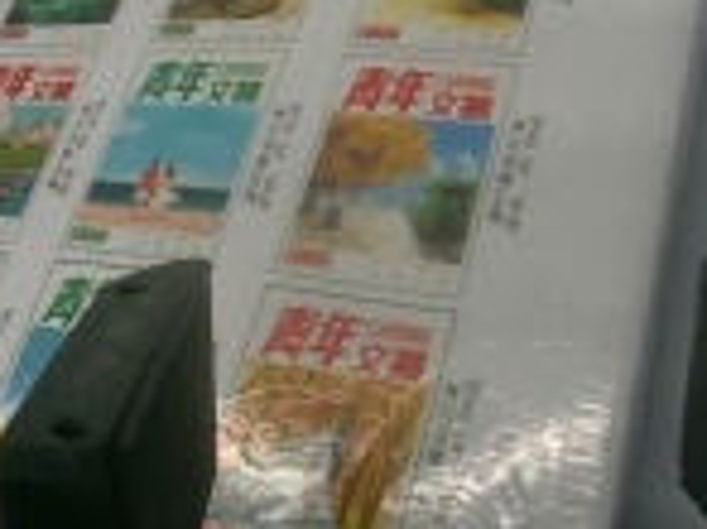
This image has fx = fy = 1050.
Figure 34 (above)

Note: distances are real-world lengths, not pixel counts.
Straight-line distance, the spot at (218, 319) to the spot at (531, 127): 46 mm.
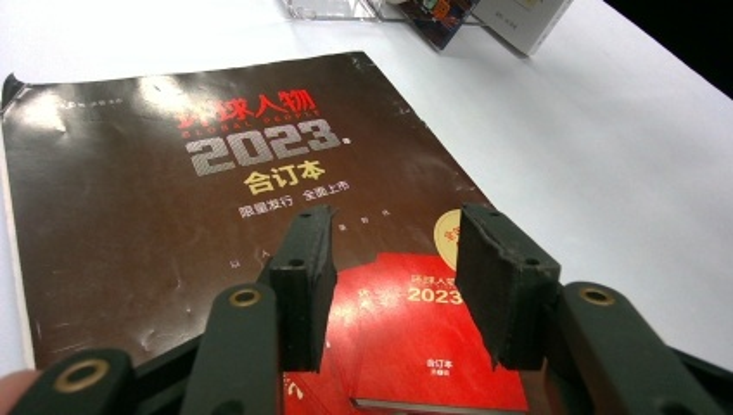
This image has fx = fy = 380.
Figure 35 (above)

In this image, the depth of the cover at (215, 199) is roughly 171 mm.
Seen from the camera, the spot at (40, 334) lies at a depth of 123 mm.
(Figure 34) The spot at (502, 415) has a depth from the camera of 115 mm.
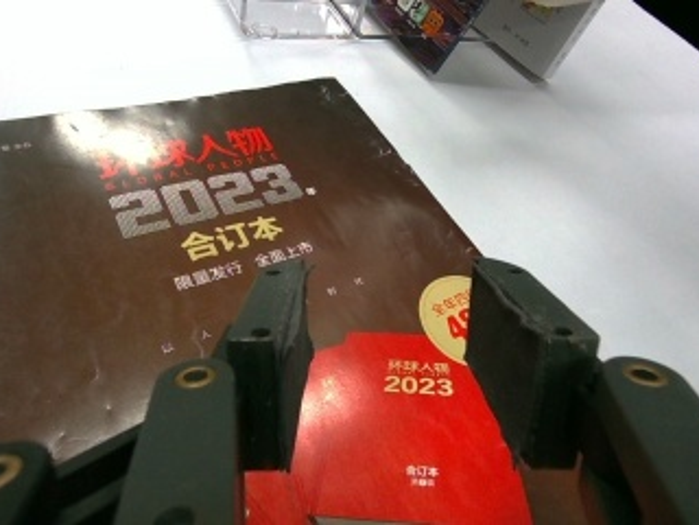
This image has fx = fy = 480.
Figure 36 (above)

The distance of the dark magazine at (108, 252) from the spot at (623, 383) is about 169 mm.
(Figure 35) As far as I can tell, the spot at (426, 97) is 269 mm from the camera.
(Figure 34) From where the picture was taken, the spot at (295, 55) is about 149 mm away.
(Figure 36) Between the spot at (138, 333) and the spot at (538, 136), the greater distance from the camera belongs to the spot at (538, 136).
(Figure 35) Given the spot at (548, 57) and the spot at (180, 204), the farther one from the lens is the spot at (548, 57).
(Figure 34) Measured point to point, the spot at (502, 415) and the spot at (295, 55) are 62 mm apart.
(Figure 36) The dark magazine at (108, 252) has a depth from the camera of 175 mm.
